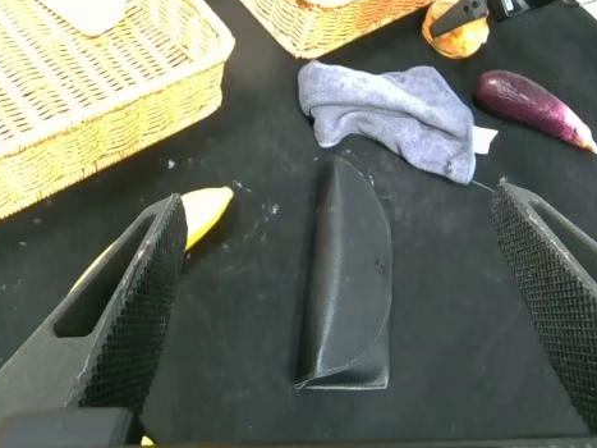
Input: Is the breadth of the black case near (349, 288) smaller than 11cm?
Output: yep
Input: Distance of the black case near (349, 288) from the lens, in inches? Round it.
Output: around 11in
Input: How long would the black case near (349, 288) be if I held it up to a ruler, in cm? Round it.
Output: around 17cm
